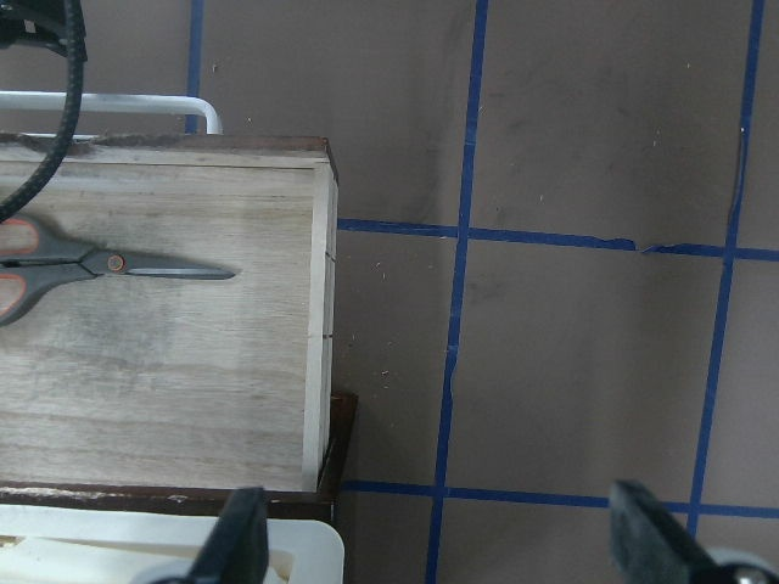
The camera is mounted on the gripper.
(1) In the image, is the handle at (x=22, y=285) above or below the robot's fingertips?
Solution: above
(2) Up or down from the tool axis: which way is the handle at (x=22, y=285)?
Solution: up
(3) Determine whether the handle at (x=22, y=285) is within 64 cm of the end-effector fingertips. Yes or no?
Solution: yes
